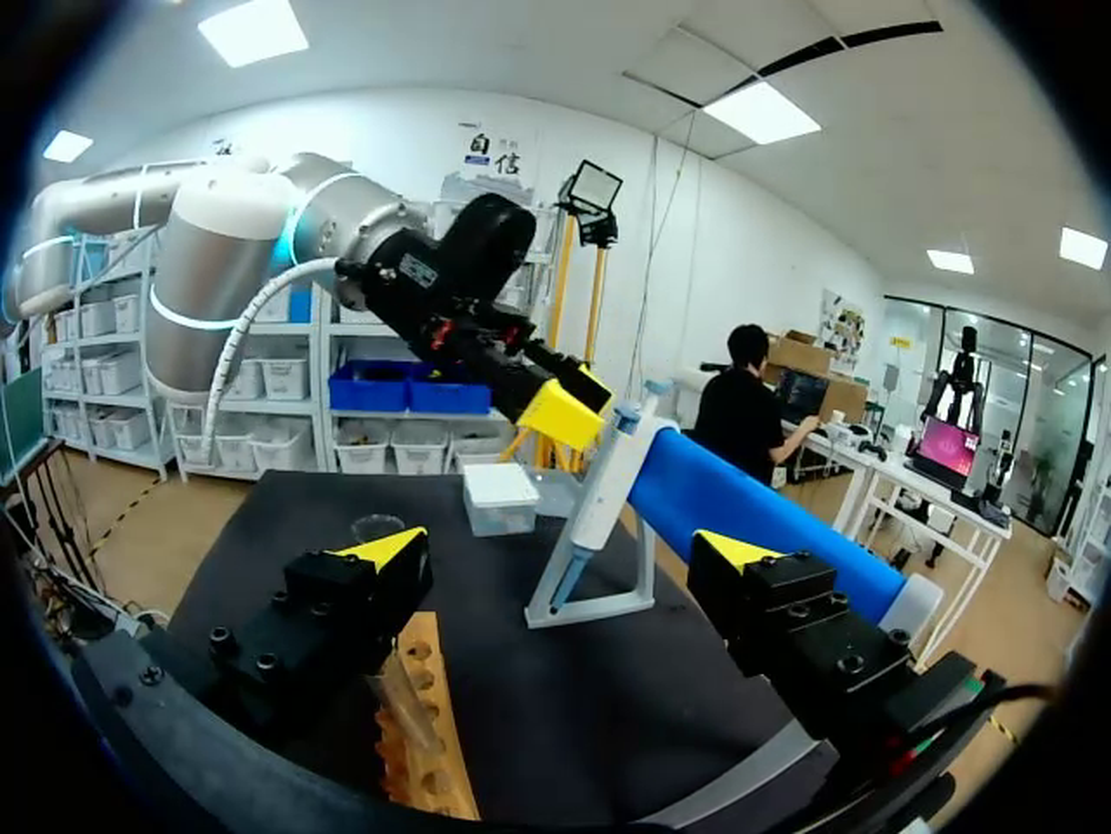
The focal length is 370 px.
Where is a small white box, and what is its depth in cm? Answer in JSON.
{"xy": [500, 496], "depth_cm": 54.5}
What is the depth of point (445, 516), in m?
0.570
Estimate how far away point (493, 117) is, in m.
1.858
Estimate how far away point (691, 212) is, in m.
2.490
